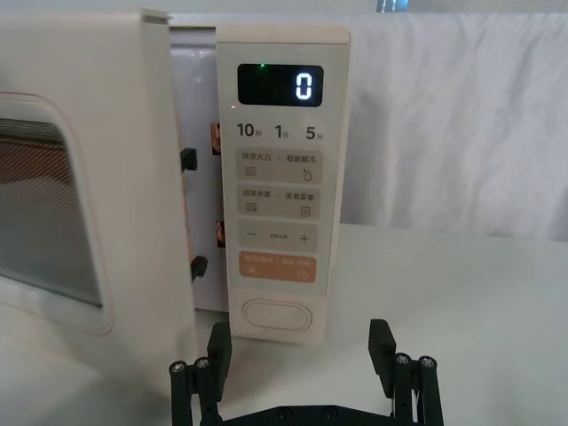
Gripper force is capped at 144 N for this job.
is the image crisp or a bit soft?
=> A bit soft
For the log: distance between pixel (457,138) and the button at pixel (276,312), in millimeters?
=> 441
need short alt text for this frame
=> Robot gripper facing an open microwave
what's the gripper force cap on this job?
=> 144 N
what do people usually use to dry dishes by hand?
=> A tea towel
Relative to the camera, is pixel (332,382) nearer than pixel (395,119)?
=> Yes.
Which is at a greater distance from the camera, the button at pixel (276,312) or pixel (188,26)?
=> button at pixel (276,312)
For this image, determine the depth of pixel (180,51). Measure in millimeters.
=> 214
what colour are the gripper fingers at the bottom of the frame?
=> The gripper fingers are black.
